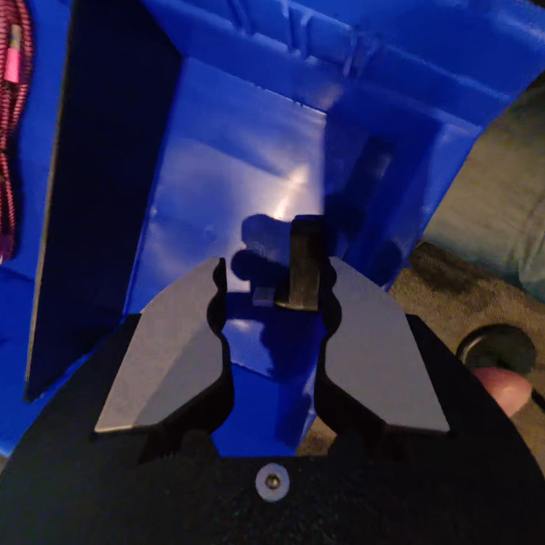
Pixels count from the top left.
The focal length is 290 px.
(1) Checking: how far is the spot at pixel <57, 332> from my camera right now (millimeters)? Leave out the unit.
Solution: 152
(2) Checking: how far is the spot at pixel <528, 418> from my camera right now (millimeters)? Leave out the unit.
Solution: 1070
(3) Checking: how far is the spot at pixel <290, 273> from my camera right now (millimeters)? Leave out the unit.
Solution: 170
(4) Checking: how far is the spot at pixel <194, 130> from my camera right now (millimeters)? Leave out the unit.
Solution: 175
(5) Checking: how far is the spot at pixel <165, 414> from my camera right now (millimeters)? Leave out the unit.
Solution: 62
